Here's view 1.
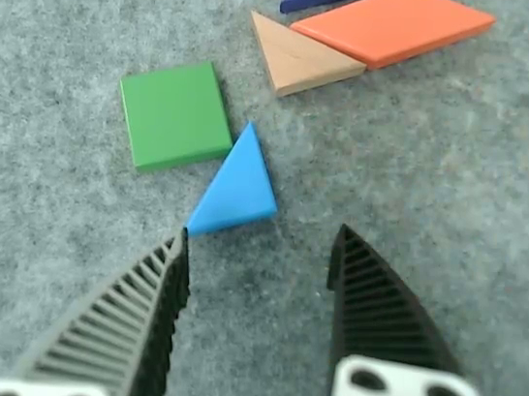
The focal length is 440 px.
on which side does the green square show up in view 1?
left
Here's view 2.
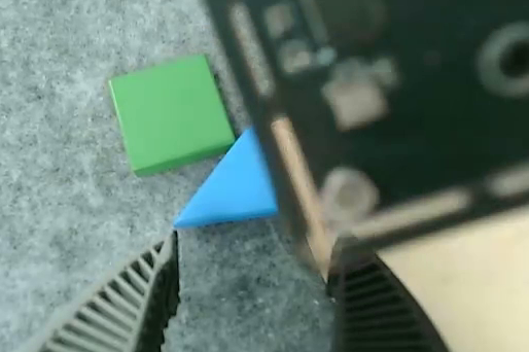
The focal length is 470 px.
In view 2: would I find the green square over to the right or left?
left
